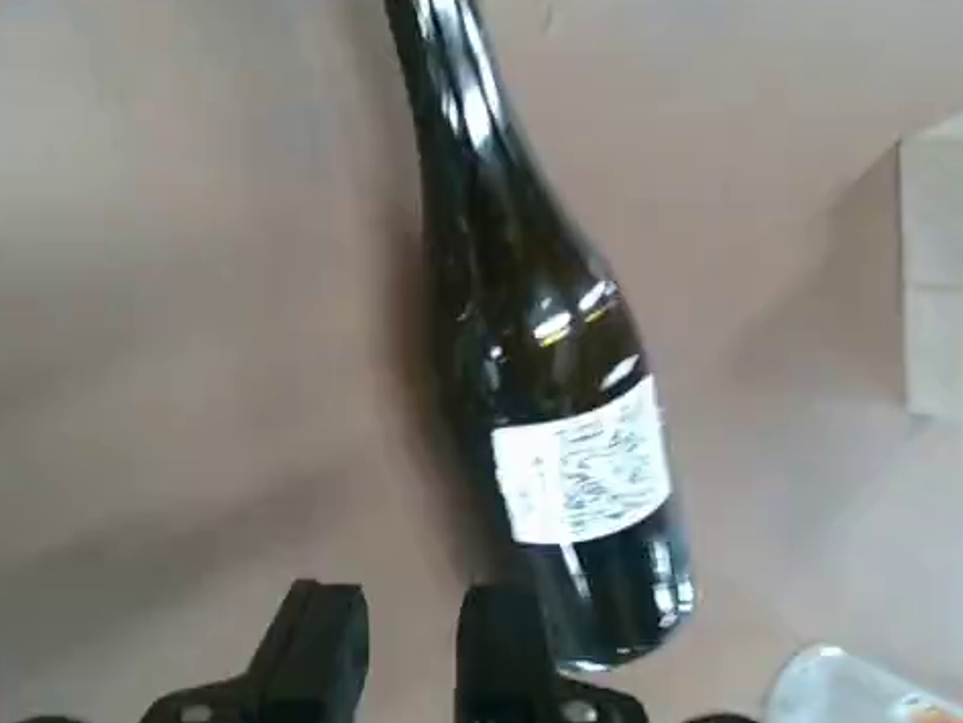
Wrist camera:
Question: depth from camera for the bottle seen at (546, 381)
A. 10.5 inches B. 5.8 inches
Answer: A

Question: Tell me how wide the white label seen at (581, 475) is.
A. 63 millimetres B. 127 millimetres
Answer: A

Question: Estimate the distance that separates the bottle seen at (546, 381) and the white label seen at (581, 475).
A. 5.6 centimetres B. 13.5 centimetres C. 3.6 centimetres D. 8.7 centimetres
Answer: C

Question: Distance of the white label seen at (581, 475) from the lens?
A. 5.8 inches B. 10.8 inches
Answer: B

